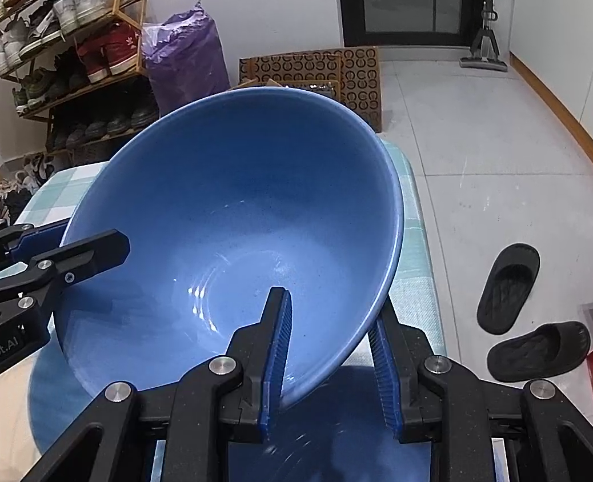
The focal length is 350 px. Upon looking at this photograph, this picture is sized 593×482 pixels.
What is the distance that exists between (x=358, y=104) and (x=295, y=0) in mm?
428

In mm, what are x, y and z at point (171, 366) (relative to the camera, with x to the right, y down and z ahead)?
(-62, 62, 158)

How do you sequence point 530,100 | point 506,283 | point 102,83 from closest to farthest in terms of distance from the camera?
point 506,283
point 102,83
point 530,100

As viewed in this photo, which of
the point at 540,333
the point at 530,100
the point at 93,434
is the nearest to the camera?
the point at 93,434

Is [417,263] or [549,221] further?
[549,221]

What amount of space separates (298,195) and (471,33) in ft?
6.204

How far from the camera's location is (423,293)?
0.311 meters

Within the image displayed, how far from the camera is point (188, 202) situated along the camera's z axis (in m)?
0.211

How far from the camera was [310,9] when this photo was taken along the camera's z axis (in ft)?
3.208

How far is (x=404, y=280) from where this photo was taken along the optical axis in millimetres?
324

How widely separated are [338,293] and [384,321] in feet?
0.196

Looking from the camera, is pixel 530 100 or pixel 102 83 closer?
pixel 102 83

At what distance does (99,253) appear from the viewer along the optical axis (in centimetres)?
15.5

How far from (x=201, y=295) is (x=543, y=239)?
0.969 meters

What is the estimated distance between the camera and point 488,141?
112.2cm

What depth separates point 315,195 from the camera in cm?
18.6

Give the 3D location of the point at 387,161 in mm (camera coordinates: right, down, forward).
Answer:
(34, -30, 127)

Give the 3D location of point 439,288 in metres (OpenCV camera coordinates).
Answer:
(0.345, 0.119, 0.799)

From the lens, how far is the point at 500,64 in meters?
1.461

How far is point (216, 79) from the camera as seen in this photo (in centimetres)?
104.3

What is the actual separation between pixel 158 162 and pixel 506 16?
1984mm

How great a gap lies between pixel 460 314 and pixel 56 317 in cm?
79.5

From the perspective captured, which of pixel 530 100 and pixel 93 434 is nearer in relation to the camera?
pixel 93 434
